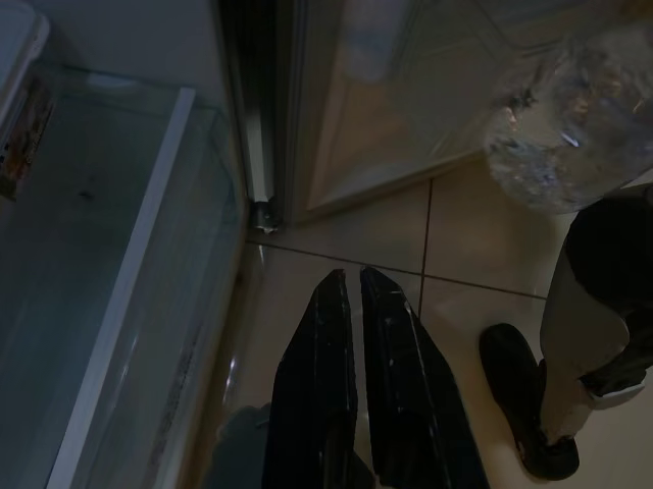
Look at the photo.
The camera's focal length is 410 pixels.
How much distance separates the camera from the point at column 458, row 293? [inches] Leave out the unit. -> 25.1
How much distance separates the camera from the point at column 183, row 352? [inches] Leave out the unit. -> 15.0
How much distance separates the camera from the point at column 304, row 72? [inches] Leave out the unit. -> 10.6
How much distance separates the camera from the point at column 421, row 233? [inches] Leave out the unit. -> 26.1
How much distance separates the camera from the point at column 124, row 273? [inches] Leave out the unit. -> 9.8
